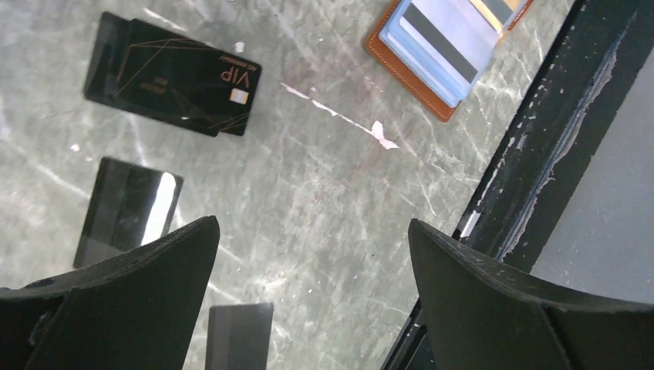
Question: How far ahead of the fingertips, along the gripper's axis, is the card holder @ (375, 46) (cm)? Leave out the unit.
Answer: 17.0

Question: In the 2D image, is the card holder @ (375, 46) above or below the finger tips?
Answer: above

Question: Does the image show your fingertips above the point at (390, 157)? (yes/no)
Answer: no

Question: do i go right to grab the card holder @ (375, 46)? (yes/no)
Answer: yes

